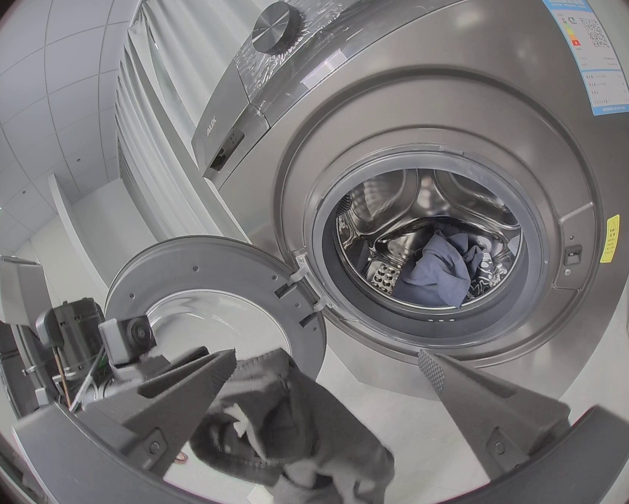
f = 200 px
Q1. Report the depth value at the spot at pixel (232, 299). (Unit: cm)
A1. Maybe 31.3cm.

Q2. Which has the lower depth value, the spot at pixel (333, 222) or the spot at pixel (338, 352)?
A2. The spot at pixel (333, 222) is closer to the camera.

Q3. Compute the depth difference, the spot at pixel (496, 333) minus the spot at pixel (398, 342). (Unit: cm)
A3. Approximately -13.9cm.

